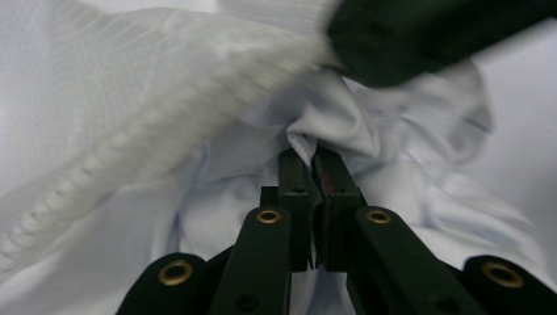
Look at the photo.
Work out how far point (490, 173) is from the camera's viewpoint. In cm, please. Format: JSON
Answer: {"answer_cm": 21}
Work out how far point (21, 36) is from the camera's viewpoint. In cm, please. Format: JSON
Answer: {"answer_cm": 23}
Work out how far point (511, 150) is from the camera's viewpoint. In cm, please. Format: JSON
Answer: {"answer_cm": 22}
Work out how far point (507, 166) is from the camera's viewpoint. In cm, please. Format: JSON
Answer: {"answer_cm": 22}
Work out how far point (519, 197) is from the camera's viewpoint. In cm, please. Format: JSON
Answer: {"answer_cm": 21}
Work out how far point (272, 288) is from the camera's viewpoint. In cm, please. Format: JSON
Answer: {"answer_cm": 5}
